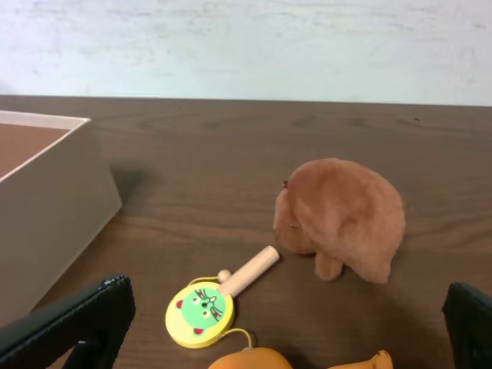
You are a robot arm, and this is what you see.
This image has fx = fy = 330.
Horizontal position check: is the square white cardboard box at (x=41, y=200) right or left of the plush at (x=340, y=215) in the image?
Left.
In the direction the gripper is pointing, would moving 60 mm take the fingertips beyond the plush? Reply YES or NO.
NO.
